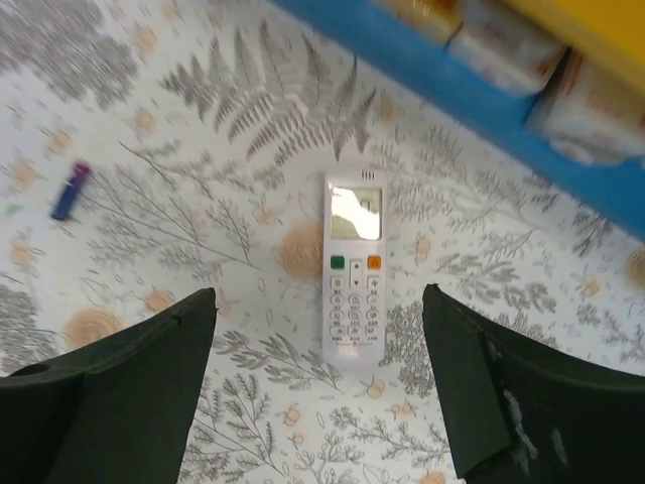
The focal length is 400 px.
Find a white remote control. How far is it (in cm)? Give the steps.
Pixel: (355, 251)
Edge pixels: (354, 168), (354, 365)
Size in the image = 365 - 168 = 197 px
Actual size ~ 14.1 cm
Distance from the camera = focal length * actual size / size in the image = 400 * 14.1 / 197 = 28.6 cm
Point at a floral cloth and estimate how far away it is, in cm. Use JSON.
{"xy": [209, 113], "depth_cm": 28.9}
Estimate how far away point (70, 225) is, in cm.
28.6
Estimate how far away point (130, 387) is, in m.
0.084
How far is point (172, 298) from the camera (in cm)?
29.5
